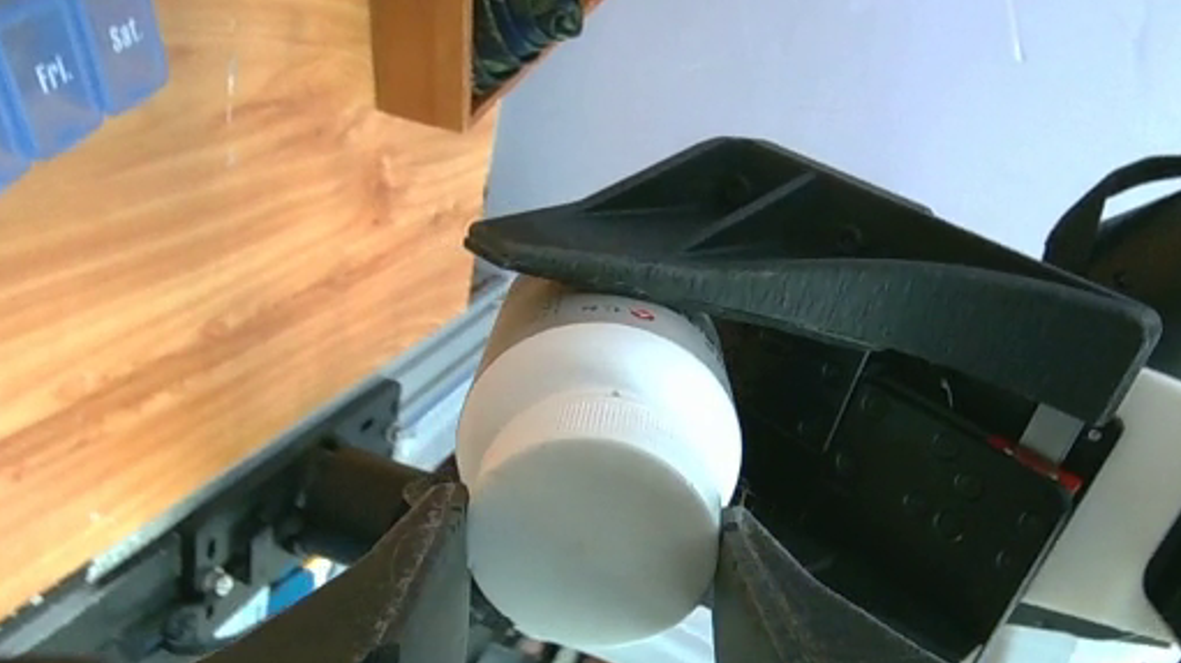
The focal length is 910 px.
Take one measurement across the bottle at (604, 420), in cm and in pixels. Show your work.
Actual span: about 5.8 cm
Edges: (557, 640), (631, 301)
Apparent span = sqrt((631 - 557)^2 + (640 - 301)^2) = 347 px
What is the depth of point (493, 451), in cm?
13.5
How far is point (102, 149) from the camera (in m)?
0.291
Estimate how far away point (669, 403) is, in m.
0.143
